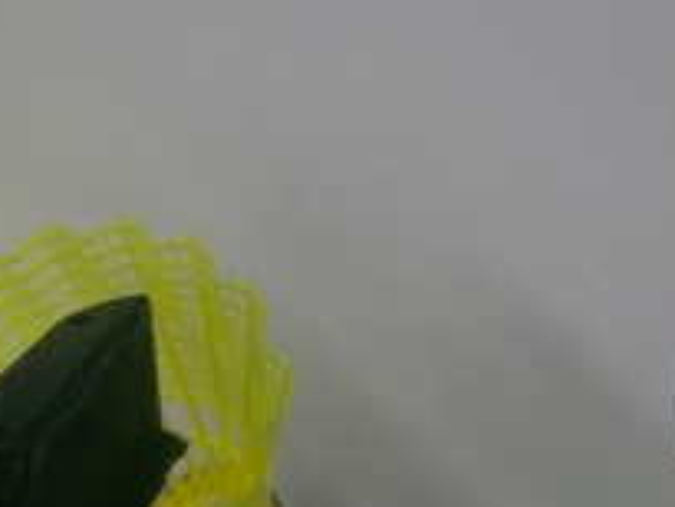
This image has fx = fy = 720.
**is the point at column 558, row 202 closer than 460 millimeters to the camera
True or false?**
true

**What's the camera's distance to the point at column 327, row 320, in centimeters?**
roughly 18.0 centimeters

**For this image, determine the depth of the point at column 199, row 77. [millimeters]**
roughly 220 millimeters

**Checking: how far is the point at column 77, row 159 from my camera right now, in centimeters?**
roughly 20.2 centimeters

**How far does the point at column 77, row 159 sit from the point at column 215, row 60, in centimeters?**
roughly 5.3 centimeters

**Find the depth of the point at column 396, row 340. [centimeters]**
roughly 17.7 centimeters

